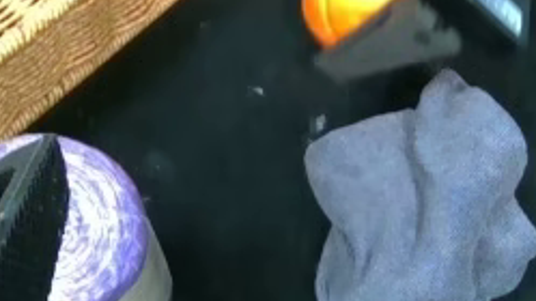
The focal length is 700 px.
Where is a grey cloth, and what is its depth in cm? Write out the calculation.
Pixel: (416, 173)
Opposite edges: (318, 294), (515, 188)
Apparent size = sqrt((515 - 318)^2 + (294 - 188)^2) = 224 px
Physical size ≈ 9.3 cm
Depth = focal length * physical size / apparent size = 700 * 9.3 / 224 = 29.1 cm
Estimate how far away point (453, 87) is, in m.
0.30
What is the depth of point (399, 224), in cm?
27.8
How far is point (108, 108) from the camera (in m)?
0.34
